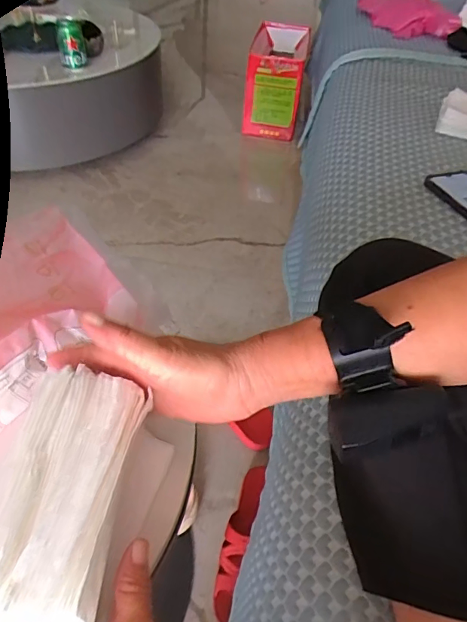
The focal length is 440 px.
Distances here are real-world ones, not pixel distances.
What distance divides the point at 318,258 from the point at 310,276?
0.093ft

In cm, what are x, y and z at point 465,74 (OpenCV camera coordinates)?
(55.0, -56.1, 104.7)

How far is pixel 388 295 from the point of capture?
11.45 inches

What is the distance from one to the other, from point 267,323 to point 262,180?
0.674m

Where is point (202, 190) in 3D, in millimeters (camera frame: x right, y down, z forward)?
(-96, -379, 1389)

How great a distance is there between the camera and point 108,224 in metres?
1.266

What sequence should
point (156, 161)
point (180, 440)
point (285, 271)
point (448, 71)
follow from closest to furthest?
point (180, 440)
point (285, 271)
point (448, 71)
point (156, 161)

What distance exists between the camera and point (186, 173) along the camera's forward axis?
1.458m

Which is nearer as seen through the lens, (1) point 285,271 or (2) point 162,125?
(1) point 285,271

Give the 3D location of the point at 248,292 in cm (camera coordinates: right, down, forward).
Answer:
(3.6, -4.5, 108.3)

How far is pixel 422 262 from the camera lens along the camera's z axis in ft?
1.226

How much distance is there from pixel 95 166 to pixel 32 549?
141.0 cm

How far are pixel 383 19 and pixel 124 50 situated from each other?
0.778 metres

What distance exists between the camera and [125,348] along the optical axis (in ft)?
0.880

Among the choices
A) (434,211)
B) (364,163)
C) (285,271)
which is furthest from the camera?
(285,271)

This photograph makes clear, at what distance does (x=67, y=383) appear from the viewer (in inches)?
11.49

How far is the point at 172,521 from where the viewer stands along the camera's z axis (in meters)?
0.354

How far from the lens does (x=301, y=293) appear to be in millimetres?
666

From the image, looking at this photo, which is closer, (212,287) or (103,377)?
(103,377)

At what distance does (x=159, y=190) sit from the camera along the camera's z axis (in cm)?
136.7

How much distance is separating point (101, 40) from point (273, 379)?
1355 millimetres

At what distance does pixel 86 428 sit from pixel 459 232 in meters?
0.514
